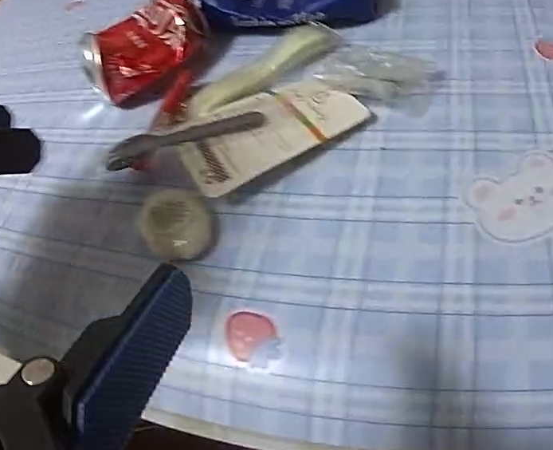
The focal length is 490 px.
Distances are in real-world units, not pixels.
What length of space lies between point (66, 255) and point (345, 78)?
0.710 feet

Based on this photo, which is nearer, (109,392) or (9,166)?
(109,392)

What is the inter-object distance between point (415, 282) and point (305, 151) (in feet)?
0.357

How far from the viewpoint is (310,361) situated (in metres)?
0.210

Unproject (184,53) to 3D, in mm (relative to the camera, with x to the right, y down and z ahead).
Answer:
(-73, -125, 352)

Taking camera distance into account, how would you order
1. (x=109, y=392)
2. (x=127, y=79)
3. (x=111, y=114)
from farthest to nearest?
(x=111, y=114) → (x=127, y=79) → (x=109, y=392)

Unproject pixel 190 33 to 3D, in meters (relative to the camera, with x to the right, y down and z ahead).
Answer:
(-0.071, -0.141, 0.352)

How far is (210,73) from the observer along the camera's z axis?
36.8 cm

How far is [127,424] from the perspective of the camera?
0.093 meters

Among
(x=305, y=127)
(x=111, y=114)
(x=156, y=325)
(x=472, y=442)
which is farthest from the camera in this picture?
(x=111, y=114)

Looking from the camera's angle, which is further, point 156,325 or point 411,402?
point 411,402

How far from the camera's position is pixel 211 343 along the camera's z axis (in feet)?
0.748

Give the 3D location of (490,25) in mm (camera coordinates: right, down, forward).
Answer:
(160, -151, 325)

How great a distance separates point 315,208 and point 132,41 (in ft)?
0.683

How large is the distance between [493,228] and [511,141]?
6.3cm

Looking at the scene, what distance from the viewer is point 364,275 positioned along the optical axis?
22.8 centimetres

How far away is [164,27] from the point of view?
35.9 centimetres

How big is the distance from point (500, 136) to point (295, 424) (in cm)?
19.2

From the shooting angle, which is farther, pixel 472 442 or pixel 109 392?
pixel 472 442

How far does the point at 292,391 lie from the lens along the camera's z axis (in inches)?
8.18

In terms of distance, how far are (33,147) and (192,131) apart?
0.115m

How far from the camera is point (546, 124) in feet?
0.826

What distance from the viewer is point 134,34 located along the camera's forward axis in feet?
1.178
